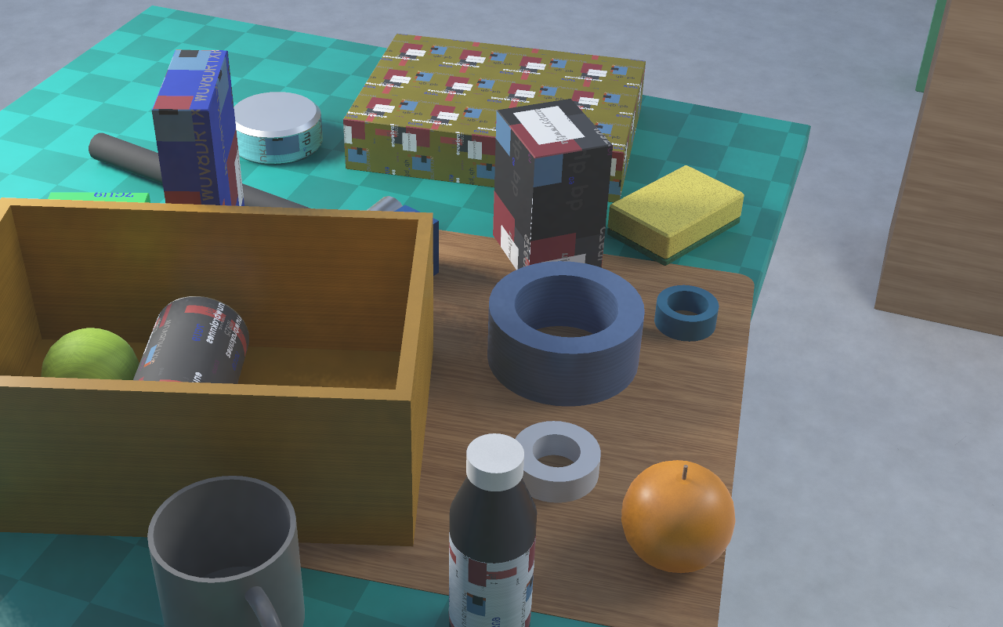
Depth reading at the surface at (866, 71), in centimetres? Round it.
296
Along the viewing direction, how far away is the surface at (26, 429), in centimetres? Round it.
75
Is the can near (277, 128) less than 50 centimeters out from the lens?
No.
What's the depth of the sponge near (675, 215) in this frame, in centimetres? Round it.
106
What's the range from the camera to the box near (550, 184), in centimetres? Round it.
98
